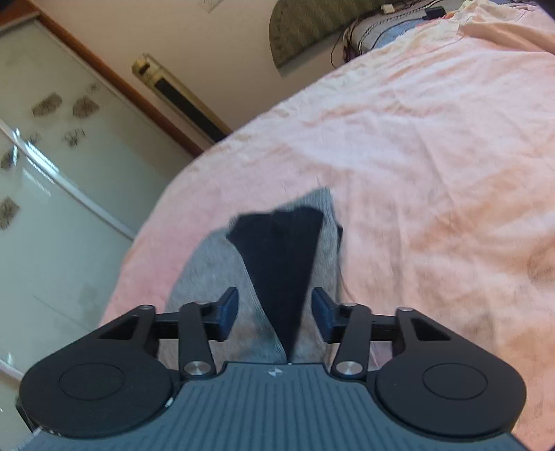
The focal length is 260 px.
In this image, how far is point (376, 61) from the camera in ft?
1.307

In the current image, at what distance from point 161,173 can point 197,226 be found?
104.8 cm

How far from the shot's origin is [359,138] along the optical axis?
29.7 centimetres

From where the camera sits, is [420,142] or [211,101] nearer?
[420,142]

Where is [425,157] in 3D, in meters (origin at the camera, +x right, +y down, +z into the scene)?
(0.140, -0.070, 0.204)

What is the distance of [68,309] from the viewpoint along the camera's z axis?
672 mm

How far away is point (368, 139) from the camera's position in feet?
0.932

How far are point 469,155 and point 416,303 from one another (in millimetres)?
137

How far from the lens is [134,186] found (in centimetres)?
115.3

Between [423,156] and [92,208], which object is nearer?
[423,156]

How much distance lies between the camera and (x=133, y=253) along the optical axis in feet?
2.272

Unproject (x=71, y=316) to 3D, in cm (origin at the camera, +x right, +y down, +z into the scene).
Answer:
(-72.2, 29.8, 67.3)

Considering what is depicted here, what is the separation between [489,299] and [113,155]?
4.665ft

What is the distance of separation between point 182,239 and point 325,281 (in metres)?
0.360

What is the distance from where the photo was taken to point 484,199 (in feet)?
0.463

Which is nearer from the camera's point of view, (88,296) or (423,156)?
(423,156)

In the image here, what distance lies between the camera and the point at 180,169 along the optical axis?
4.836 feet
